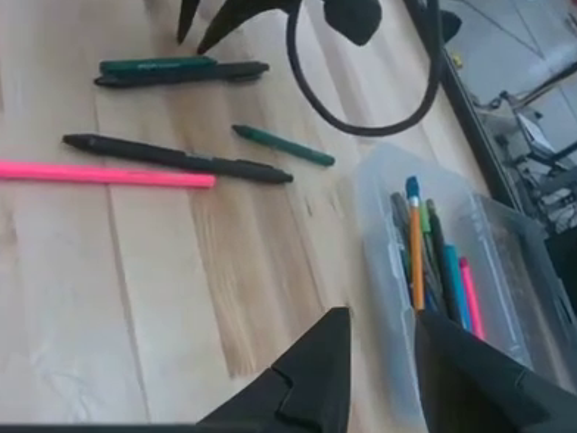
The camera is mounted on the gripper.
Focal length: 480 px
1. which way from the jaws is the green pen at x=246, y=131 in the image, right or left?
Left
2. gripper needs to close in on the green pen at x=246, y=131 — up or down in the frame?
Up
